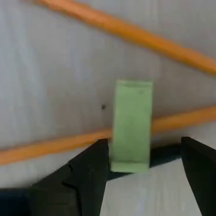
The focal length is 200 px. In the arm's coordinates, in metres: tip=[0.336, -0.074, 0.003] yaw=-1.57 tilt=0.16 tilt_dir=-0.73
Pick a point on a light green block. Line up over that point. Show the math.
Light green block: pixel (131, 123)
Going straight down, the gripper lands at: (142, 143)
Offset right in the picture: about -0.007 m
Offset up in the picture: about 0.013 m
Picture right, in the arm's axes = (cos(yaw), sin(yaw)) = (cos(-1.57), sin(-1.57)) = (0.001, -1.000)
Picture up, in the arm's axes = (-sin(yaw), cos(yaw)) = (1.000, 0.001)
Move = offset right * picture right + offset up * picture up = -0.007 * (0.001, -1.000) + 0.013 * (1.000, 0.001) = (0.013, 0.007) m
Target = tip + move = (0.336, -0.074) + (0.013, 0.007) = (0.349, -0.067) m
Length of the move = sqrt(0.013^2 + 0.007^2) = 0.015 m
Lined up already (within 0.02 m)? 0.015 < 0.02, so yes
